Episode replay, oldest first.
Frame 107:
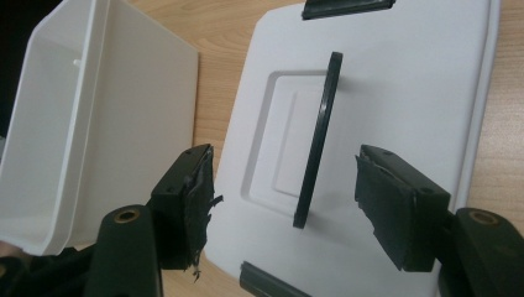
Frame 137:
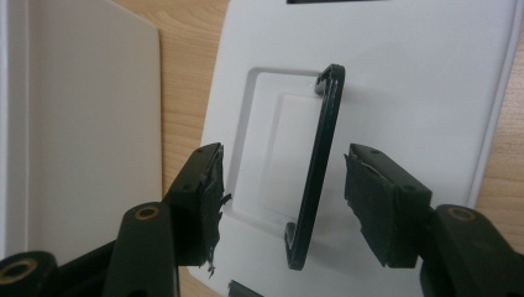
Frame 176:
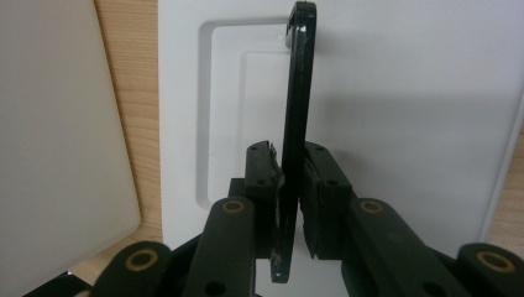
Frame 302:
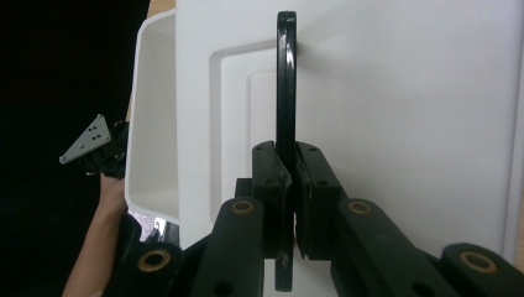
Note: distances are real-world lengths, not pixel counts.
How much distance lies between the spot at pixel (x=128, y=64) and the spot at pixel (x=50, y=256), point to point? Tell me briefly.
Close to 85.5 cm.

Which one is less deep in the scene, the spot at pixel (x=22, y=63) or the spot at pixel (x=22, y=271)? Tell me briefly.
I'd say the spot at pixel (x=22, y=63).

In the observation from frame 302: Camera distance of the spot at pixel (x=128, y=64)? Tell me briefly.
It's 113.0 cm away.

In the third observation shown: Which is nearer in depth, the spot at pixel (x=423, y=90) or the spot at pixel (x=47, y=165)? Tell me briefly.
the spot at pixel (x=423, y=90)

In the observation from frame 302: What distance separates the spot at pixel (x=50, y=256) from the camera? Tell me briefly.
About 109.6 cm from the camera.

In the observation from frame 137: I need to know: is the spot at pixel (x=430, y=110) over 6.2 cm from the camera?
Yes

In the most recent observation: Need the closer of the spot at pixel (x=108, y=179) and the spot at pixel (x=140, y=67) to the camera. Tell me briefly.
The spot at pixel (x=140, y=67), by the look of it.

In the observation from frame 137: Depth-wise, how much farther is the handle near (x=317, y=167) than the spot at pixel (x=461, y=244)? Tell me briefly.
The handle near (x=317, y=167) is 7.5 cm farther back.

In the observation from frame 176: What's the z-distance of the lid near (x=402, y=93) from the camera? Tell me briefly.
Roughly 10.8 cm.

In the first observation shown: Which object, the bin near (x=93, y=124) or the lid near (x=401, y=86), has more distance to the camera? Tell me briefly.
Farther: the bin

